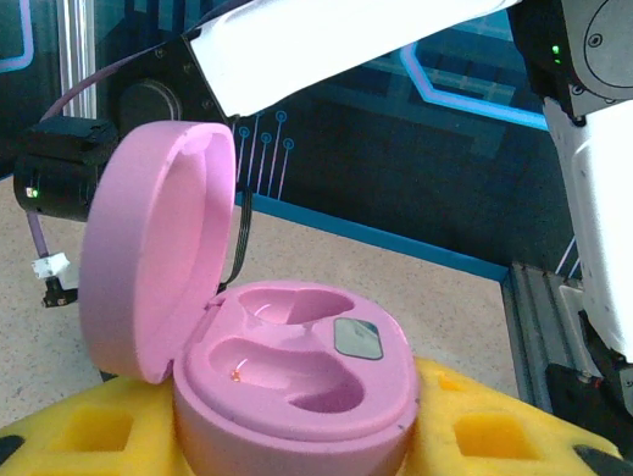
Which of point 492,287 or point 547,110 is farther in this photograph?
point 492,287

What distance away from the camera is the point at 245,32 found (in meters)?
0.25

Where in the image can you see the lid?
[156,247]

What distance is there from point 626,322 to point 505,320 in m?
0.26

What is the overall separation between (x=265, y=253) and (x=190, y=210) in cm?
52.6

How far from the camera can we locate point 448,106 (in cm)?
63.6

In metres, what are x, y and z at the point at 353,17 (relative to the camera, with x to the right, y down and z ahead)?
(0.019, -0.115, 0.244)

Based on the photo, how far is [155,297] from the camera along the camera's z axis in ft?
0.25

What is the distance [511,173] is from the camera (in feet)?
2.15

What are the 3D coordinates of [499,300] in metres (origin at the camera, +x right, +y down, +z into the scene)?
(0.233, 0.079, 0.622)

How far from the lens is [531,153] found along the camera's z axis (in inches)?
25.10

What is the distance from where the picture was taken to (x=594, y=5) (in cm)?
22.3

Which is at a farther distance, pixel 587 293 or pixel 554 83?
pixel 587 293

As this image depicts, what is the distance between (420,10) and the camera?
0.24 m

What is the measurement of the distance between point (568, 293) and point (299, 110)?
0.45 metres

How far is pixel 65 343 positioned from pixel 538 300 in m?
0.56

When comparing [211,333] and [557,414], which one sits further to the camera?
[557,414]

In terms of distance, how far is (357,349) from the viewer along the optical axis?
3.17 inches
